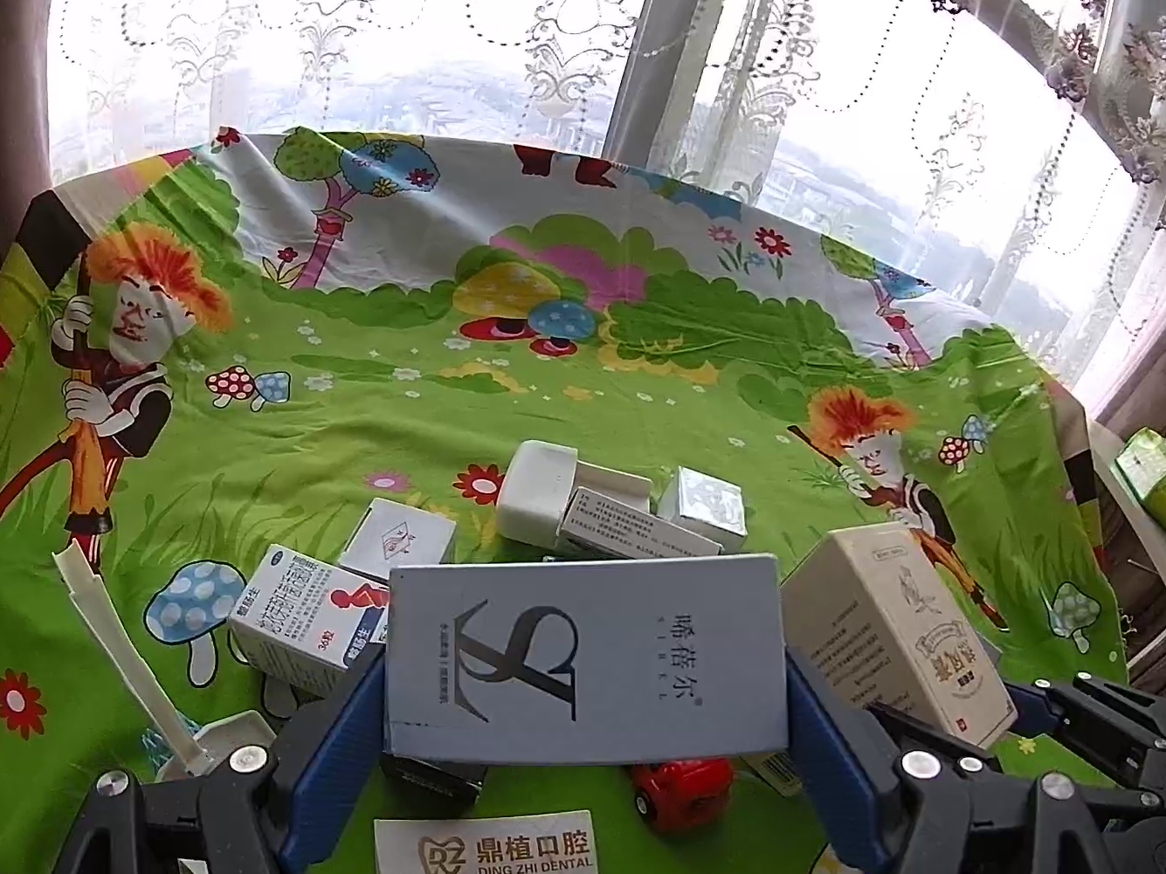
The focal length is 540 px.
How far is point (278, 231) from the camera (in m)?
0.366
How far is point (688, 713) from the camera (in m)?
0.097
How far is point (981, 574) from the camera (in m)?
0.357
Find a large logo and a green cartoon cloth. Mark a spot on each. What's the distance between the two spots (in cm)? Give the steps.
Large logo: at (502, 663), depth ≈ 10.2 cm
Green cartoon cloth: at (221, 347), depth ≈ 30.9 cm
Difference in the image plane ≈ 28.1 cm
Depth difference = 30.9 − 10.2 = 20.7 cm
Distance = √(difference in the image plane² + depth difference²) = √(28.1² + 20.7²) = 34.9 cm
